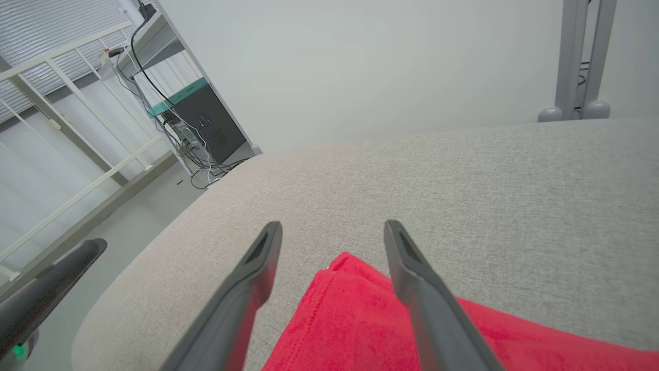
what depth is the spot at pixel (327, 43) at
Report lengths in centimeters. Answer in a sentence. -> From the lens, the spot at pixel (327, 43) is about 62.6 centimeters away.
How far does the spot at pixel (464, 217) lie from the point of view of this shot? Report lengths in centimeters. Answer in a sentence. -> The spot at pixel (464, 217) appears at a camera distance of 21.3 centimeters.
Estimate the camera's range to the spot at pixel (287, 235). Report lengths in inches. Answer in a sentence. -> The spot at pixel (287, 235) sits 11.4 inches from the camera.
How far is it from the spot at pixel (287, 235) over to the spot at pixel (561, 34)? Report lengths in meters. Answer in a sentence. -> The spot at pixel (287, 235) and the spot at pixel (561, 34) sit about 0.561 meters from each other.
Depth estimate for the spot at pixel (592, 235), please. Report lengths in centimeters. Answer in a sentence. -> The z-distance from the camera to the spot at pixel (592, 235) is 16.0 centimeters.
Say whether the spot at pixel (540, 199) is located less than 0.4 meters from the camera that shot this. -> Yes
